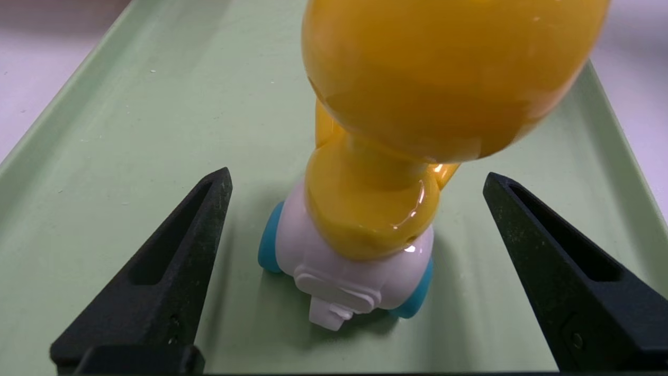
Question: I want the one farther from the camera, the duck toy at [366, 209] or the spot at pixel [235, 330].
Answer: the spot at pixel [235, 330]

Question: So how far is the duck toy at [366, 209] from the spot at pixel [631, 321]?
Answer: ~5.8 centimetres

Question: Tell me the distance between the camera and the spot at pixel [125, 305].
Answer: ~6.8 centimetres

Question: Let me know the depth of the spot at pixel [492, 160].
Answer: ~17.1 centimetres

Question: Guess how far the spot at pixel [561, 271] is from the lens.
Answer: ~8.2 centimetres

Question: How far from the spot at pixel [386, 268] is the spot at pixel [492, 160]?
Answer: ~10.4 centimetres

